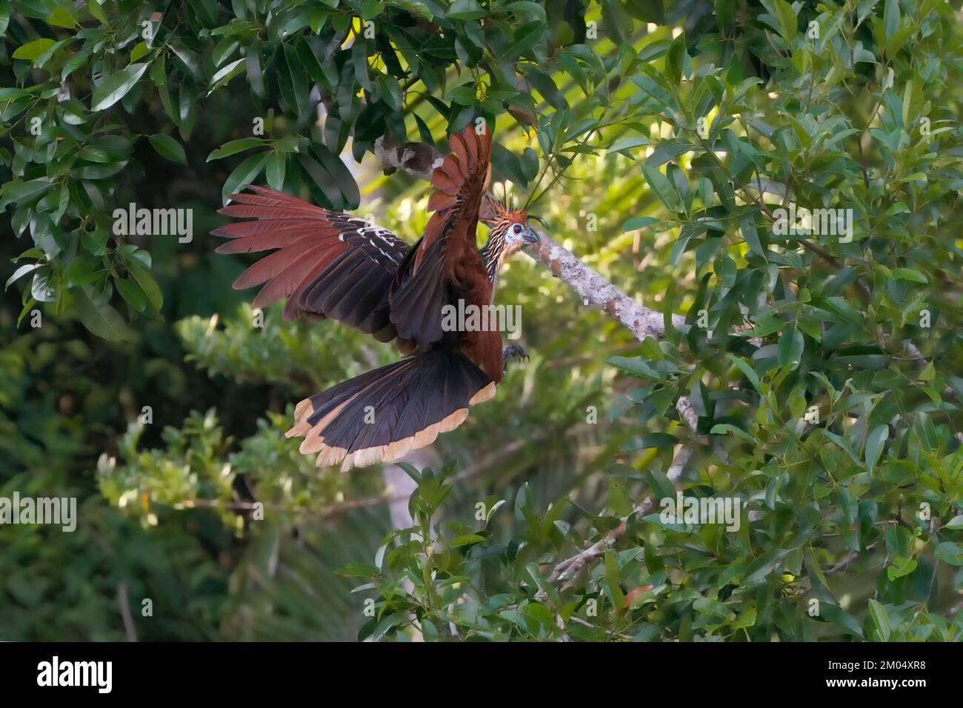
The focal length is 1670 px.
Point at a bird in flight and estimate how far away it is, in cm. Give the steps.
Position in the image: (387, 304)
Endpoints: (378, 461), (453, 134)
Apparent size = sqrt((453 - 378)^2 + (461 - 134)^2) = 335 px
True size: about 50.5 cm
Depth = focal length * true size / apparent size = 1670 * 50.5 / 335 = 251.7 cm
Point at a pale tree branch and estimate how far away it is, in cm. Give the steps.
Position in the image: (542, 252)
Endpoints: (378, 138), (664, 332)
Apparent size = sqrt((664 - 378)^2 + (332 - 138)^2) = 346 px
True size: about 56.0 cm
Depth = focal length * true size / apparent size = 1670 * 56.0 / 346 = 270.3 cm
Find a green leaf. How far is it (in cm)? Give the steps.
Position in the image: (100, 317)
Endpoints: (72, 291), (129, 338)
Apparent size = sqrt((129 - 72)^2 + (338 - 291)^2) = 74 px
True size: about 11.8 cm
Depth = focal length * true size / apparent size = 1670 * 11.8 / 74 = 266.3 cm
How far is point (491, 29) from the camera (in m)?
2.471
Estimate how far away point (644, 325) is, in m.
2.634
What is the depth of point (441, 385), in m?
2.514
